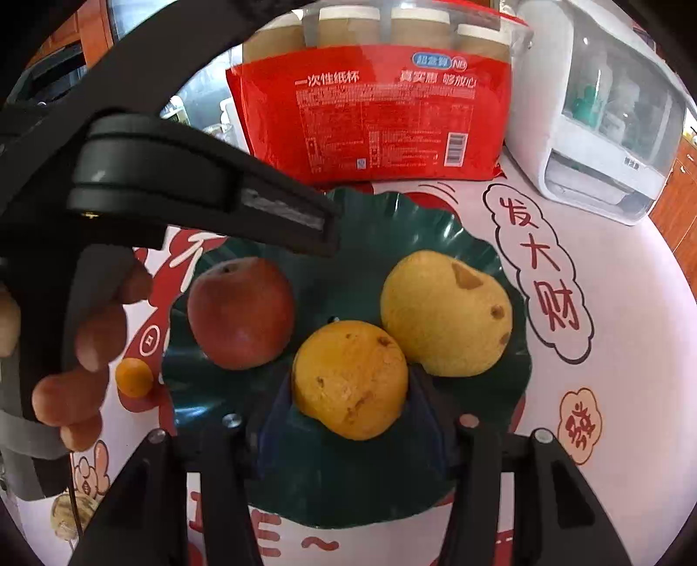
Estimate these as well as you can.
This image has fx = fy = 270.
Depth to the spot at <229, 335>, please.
125 millimeters
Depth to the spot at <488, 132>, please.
208 millimeters
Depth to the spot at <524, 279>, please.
186 millimeters
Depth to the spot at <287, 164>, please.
240 millimeters
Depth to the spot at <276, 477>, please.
112 millimeters
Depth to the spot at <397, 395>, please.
98 millimeters
